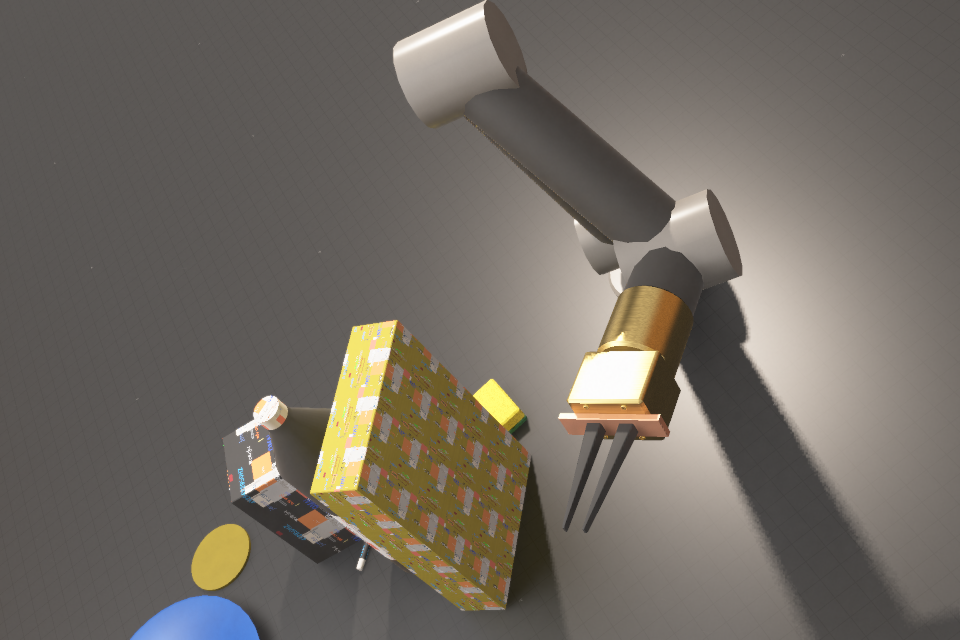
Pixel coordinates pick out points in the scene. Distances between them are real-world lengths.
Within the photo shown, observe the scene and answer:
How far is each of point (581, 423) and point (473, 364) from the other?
0.575 metres

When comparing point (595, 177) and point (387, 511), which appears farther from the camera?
point (387, 511)

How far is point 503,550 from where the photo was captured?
145.2 centimetres

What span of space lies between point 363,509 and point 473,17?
1.535ft

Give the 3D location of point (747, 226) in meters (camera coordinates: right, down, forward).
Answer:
(0.311, -0.109, 1.562)

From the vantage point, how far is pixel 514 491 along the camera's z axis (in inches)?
58.66

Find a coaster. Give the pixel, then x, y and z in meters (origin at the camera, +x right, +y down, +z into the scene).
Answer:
(221, 557), at (-0.324, 0.297, 1.684)

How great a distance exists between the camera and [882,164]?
1.514 metres

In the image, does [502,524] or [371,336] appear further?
[502,524]

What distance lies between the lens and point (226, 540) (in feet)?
5.563

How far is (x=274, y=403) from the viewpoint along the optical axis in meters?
1.325

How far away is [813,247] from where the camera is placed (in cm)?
149.9

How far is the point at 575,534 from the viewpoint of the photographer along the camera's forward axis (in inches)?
57.03

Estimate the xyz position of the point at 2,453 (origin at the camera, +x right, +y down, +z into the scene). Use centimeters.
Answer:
(-72.2, 20.2, 203.2)

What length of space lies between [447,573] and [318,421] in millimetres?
205

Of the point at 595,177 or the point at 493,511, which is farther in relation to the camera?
the point at 493,511

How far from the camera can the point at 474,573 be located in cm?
139.4

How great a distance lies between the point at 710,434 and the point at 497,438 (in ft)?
0.755
